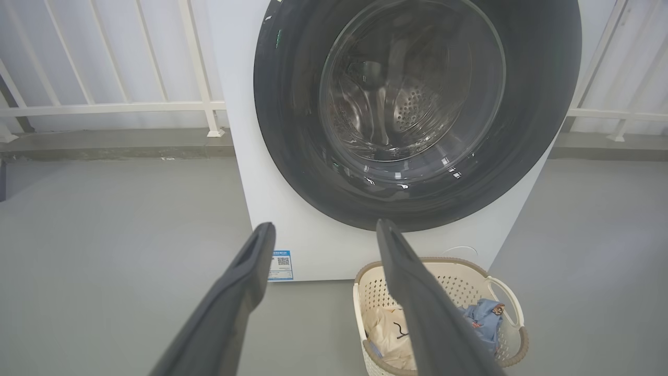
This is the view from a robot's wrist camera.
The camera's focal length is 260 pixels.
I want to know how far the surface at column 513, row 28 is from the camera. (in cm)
About 33.3 centimetres.

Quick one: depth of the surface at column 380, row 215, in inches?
18.8 inches from the camera.

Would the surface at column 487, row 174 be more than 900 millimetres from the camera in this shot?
no

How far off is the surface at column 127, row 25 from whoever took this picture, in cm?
Approximately 90.5 centimetres.

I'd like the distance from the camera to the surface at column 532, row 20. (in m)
About 0.322 metres from the camera.

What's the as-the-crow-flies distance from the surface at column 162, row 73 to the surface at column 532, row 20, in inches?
Around 47.1 inches, point to point.

